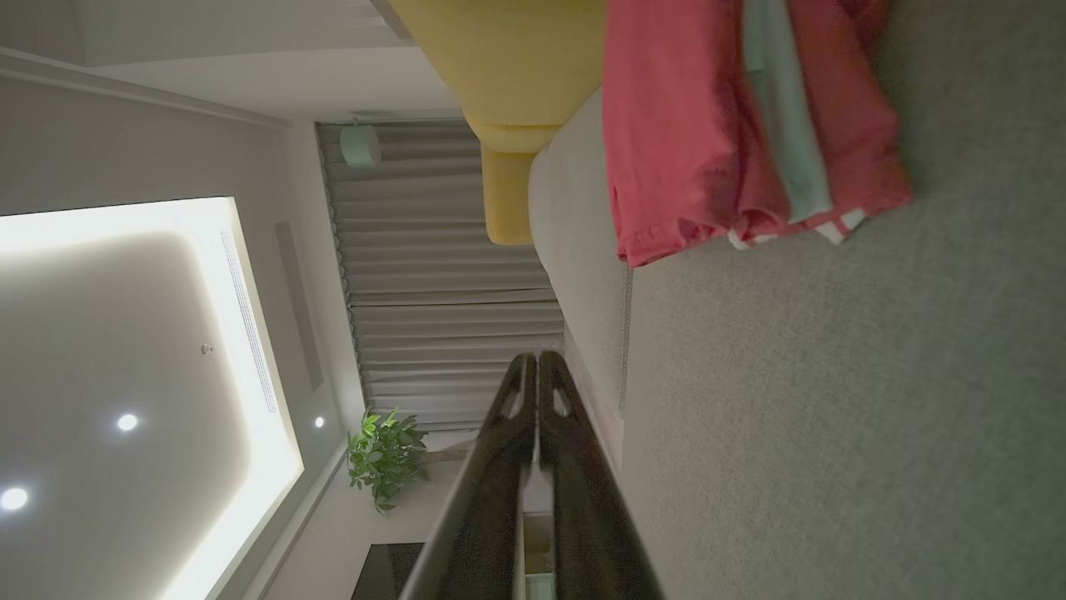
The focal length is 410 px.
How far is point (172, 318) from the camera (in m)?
2.38
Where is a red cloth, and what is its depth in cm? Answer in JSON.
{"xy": [694, 182], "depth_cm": 13.1}
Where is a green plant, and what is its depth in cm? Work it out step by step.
Location: (386, 448)
Edge pixels: (351, 484), (417, 430)
Span in pixels = √((417 − 351)² + (484 − 430)²) = 85 px
Real span ≈ 71.8 cm
Distance from the camera = focal length × real span ÷ span in pixels = 410 × 71.8 ÷ 85 = 346.3 cm
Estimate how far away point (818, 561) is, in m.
0.15
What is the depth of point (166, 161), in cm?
220.1
